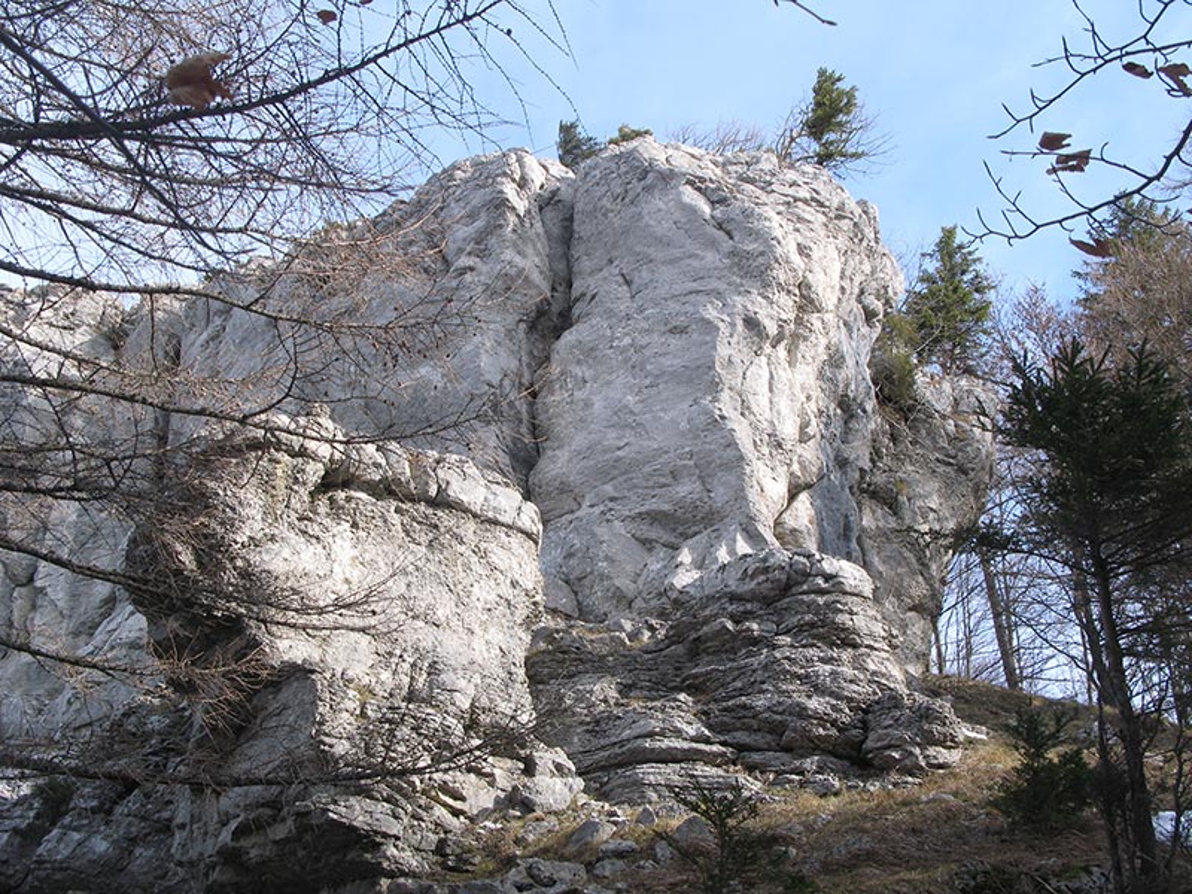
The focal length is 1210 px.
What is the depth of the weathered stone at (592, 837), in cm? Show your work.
Edges: (569, 840), (617, 829)
True span ≈ 33.5 cm
Span in pixels = √((617 - 569)² + (840 - 829)²) = 49 px
Depth = focal length × true span / span in pixels = 1210 × 33.5 / 49 = 827.2 cm
